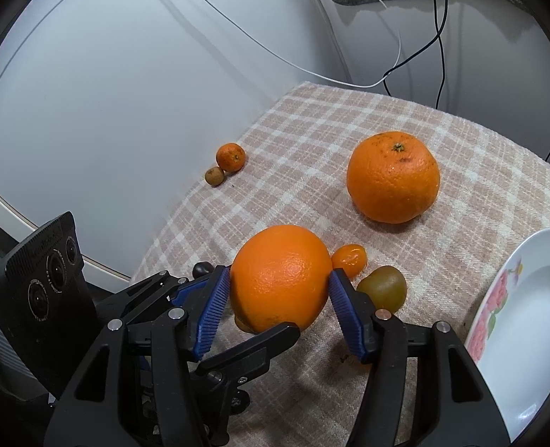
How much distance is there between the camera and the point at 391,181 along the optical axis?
12.5 centimetres

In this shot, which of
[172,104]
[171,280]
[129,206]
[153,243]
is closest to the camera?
[171,280]

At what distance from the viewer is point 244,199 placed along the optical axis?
0.25 meters

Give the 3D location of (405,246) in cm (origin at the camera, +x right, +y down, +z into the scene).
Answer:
(10.0, 1.9, 14.6)

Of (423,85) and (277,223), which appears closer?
(277,223)

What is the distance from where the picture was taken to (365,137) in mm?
211

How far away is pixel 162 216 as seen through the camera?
31.6 cm

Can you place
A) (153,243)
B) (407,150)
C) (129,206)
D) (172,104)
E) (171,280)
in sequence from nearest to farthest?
(407,150), (171,280), (172,104), (129,206), (153,243)

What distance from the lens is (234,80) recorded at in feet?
0.92

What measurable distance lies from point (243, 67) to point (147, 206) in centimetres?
26.3

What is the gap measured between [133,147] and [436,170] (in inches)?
13.31

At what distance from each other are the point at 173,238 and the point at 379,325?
0.28 meters

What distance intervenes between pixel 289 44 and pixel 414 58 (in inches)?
9.20

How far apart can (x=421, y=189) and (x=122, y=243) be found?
38.8cm

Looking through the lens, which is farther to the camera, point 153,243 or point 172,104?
point 153,243

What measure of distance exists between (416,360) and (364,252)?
9.1 cm

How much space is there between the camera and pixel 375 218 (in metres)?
0.15

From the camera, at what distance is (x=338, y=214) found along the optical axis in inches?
7.37

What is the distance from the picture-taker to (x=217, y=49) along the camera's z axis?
234mm

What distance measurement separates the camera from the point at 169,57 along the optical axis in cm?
20.2

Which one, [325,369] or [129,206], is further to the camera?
[129,206]

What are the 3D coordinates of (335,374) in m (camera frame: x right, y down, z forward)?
(0.043, 0.108, 0.123)

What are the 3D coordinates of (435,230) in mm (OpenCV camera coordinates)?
(126, 7, 137)
